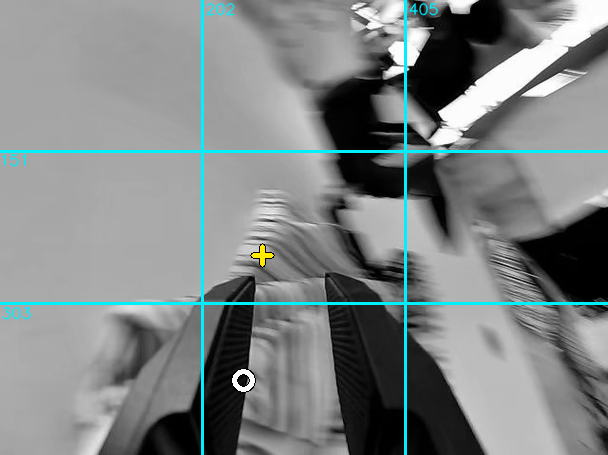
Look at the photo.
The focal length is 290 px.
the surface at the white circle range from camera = 3.0 in
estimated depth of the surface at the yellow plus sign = 7.5 in
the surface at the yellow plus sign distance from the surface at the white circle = 4.6 in
